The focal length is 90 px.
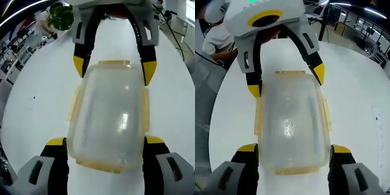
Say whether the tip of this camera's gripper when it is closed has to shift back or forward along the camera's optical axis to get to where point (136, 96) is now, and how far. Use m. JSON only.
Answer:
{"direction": "forward", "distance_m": 0.044}

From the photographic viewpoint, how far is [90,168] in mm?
141

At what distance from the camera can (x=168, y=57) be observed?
0.679 feet

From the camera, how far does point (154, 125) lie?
0.15 m

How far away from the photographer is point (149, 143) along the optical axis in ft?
0.25

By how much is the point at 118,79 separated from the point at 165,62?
7.49 inches

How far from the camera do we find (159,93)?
17.1 centimetres

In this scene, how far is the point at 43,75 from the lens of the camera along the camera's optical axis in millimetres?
343

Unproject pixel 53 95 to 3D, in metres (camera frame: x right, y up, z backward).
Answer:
(-0.148, 0.006, -0.260)

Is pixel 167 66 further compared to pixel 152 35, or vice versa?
pixel 167 66

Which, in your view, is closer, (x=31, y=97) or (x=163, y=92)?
(x=163, y=92)

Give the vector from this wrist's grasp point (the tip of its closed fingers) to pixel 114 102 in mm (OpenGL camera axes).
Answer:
(28, 41, -50)

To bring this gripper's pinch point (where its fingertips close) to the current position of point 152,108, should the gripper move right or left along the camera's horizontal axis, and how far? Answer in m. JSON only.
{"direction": "right", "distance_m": 0.114}

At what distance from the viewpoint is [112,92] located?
0.599ft

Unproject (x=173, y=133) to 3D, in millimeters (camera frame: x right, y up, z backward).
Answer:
(166, -82, -122)

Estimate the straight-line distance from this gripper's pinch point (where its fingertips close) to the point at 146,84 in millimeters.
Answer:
103

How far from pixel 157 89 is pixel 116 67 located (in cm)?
11.9

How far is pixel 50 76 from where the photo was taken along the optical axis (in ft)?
1.04

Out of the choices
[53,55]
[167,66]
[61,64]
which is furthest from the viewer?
[53,55]

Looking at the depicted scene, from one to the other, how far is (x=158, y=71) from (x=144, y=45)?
0.531ft

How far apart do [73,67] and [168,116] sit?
326 millimetres

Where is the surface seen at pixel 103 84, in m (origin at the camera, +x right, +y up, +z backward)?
(0.013, 0.030, -0.195)

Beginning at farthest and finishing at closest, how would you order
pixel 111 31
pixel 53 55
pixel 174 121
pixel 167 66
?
pixel 53 55 > pixel 111 31 > pixel 167 66 > pixel 174 121

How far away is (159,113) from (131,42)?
29.1 cm

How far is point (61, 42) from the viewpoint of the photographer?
1.551ft

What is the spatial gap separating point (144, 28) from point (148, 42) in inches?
0.72

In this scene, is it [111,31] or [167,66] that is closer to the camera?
[167,66]
